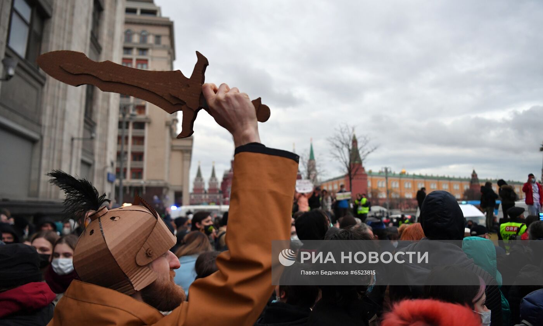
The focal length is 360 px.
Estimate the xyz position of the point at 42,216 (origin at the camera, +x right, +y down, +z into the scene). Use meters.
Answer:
(-8.41, 1.98, 13.38)

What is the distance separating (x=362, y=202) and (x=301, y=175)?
30.1 metres

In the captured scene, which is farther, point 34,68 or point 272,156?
point 34,68

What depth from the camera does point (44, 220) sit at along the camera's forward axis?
8.52 meters

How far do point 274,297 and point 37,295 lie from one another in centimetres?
197

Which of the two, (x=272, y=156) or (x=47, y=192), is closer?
(x=272, y=156)

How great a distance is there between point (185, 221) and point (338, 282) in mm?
8380

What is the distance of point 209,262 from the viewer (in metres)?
3.60

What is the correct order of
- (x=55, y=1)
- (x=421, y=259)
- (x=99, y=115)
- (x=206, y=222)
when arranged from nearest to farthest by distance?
(x=421, y=259), (x=206, y=222), (x=55, y=1), (x=99, y=115)

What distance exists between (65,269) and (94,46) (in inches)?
774

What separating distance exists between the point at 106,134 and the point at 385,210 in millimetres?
29116

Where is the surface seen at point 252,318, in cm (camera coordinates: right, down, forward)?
(-6, 51, 119)

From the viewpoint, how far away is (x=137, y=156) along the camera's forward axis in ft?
219

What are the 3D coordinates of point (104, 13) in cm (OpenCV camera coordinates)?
(-1016, -907, 2212)

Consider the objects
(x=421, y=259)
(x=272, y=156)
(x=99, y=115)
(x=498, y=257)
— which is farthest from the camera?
(x=99, y=115)

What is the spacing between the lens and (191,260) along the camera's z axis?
4.57 meters

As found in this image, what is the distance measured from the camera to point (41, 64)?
5.13ft

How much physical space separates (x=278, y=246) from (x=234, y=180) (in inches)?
10.6

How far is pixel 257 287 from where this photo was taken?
1160 millimetres

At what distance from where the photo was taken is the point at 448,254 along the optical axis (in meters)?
2.50

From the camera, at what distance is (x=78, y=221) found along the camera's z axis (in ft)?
5.96

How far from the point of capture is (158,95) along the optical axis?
5.13 feet

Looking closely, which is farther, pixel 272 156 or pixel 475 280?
pixel 475 280
